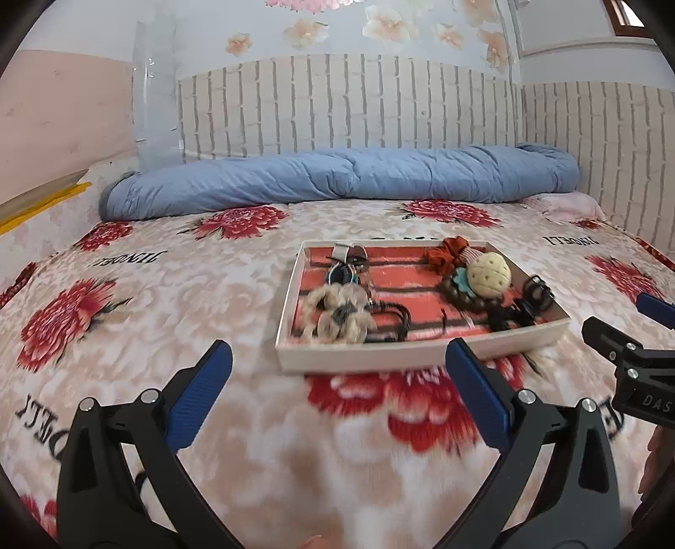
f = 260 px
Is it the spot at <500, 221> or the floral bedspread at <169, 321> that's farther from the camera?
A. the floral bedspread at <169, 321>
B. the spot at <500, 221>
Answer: B.
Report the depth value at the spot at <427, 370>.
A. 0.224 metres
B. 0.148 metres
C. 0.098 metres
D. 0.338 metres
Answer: A.
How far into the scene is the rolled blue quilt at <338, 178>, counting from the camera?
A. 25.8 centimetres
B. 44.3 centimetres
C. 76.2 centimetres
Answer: C.
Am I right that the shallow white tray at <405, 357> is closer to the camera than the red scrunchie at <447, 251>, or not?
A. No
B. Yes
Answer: B.
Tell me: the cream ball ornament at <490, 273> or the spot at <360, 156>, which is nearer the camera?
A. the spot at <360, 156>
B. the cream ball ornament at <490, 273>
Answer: B.
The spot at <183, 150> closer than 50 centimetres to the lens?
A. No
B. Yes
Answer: A.
